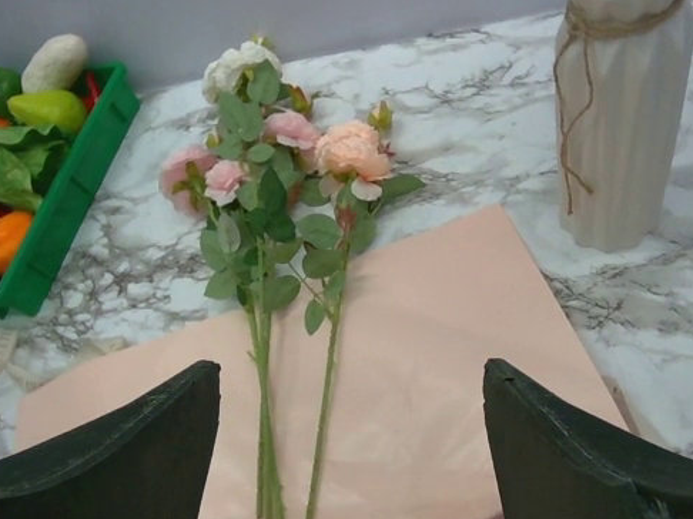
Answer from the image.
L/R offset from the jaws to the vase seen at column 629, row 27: Right 14.7 centimeters
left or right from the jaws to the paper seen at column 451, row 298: Right
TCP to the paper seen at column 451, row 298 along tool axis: 24.1 centimeters
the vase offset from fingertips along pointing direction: 22.3 centimeters
